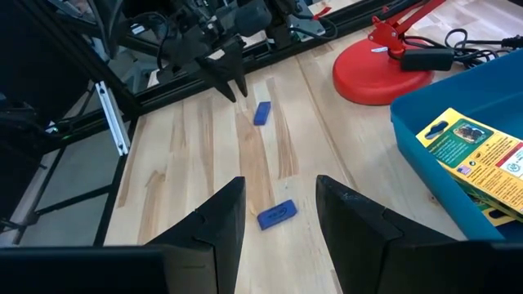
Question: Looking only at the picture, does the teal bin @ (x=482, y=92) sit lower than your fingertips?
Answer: no

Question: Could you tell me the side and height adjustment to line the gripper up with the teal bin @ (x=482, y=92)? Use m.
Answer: right: 0.252 m / up: 0.005 m

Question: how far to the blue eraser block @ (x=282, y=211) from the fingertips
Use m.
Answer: approx. 0.229 m

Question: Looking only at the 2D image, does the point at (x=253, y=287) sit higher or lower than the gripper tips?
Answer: lower

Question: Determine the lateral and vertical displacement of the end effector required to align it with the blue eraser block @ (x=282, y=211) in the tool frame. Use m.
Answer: right: 0.016 m / down: 0.135 m

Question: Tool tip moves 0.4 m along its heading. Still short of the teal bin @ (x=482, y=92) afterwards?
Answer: no

